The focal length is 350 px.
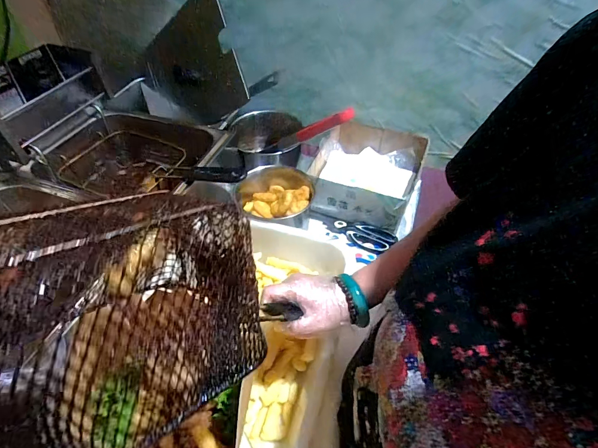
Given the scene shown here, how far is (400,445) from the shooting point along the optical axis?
212 mm

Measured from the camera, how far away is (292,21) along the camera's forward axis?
72.2 centimetres

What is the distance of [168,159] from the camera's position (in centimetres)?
79.4

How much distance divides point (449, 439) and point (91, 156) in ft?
2.67

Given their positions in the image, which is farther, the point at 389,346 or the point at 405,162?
the point at 405,162

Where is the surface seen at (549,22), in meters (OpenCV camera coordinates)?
(0.391, -0.317, 0.574)

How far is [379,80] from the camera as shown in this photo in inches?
29.90

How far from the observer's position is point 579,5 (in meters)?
0.55

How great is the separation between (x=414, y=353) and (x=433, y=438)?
0.05 meters

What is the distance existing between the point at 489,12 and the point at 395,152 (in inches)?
11.50

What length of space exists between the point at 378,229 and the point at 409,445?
54.1 cm

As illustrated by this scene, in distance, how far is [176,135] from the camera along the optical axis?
2.657 feet

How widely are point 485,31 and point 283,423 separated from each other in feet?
2.31

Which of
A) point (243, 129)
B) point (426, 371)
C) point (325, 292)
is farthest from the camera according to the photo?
point (243, 129)

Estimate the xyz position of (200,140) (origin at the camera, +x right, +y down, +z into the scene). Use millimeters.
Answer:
(-240, -205, 832)

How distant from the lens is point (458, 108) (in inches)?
28.42

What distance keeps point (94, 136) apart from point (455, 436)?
839 millimetres

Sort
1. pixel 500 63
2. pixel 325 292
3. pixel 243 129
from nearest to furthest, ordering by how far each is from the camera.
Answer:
pixel 325 292, pixel 500 63, pixel 243 129

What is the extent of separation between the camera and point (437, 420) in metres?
0.20

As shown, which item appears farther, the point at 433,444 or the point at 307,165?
the point at 307,165

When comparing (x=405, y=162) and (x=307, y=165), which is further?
(x=307, y=165)

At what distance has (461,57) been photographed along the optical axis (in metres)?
0.66

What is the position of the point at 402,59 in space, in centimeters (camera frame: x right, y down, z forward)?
(20.8, -33.3, 71.9)
